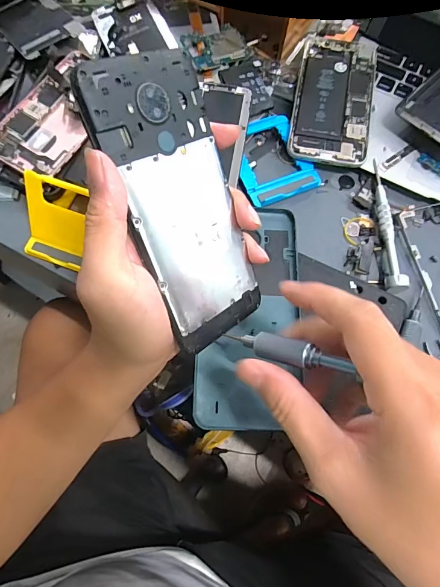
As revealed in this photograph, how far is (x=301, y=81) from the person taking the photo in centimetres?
36.7

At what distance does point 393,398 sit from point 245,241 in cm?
14.3

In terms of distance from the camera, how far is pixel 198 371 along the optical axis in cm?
26.5

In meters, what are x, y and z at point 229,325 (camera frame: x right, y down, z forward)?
(0.007, 0.022, 0.257)

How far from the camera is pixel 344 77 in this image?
14.54 inches

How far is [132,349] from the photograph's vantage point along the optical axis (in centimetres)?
21.2

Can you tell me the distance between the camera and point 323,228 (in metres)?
0.331

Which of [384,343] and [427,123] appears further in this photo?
[427,123]

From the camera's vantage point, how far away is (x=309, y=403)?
188mm

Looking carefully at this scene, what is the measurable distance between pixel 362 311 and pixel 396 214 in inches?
8.06

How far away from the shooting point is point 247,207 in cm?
24.5

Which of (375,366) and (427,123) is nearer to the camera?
(375,366)

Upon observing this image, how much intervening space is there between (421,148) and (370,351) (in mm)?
277

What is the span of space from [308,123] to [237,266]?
0.190m

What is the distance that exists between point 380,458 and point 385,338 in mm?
51

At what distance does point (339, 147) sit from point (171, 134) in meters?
0.201

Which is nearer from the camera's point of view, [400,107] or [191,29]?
[400,107]

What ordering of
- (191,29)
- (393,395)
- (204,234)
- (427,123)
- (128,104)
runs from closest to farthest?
(393,395) → (128,104) → (204,234) → (427,123) → (191,29)

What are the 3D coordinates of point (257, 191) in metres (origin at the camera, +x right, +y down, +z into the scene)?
(0.034, -0.093, 0.334)

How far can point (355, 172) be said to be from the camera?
1.142 feet

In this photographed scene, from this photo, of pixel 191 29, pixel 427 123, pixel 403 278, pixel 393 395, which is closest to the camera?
pixel 393 395

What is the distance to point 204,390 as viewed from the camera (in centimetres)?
26.1

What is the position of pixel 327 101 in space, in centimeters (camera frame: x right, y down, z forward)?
(10.6, -18.9, 36.0)
